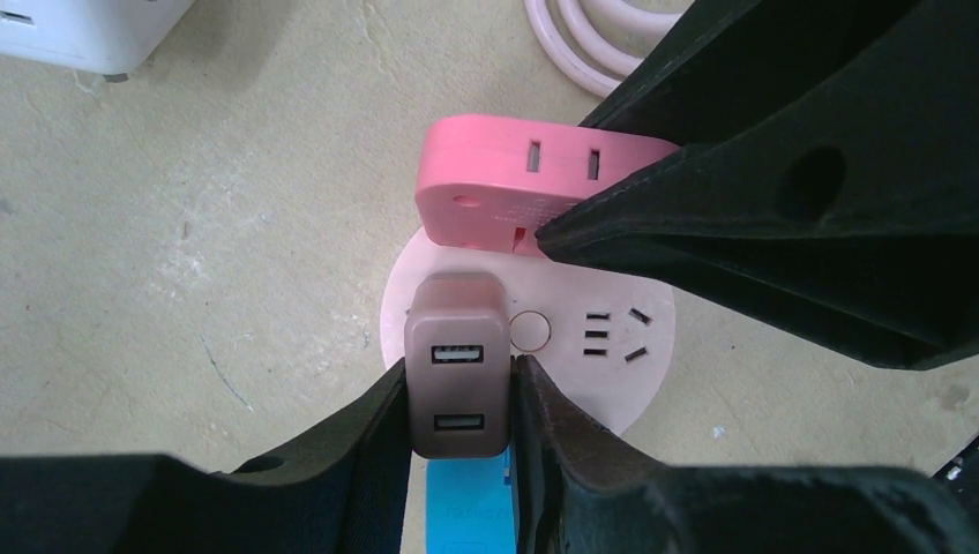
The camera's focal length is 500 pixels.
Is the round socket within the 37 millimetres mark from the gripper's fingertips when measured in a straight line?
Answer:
no
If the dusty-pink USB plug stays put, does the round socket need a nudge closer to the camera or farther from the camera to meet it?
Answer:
closer
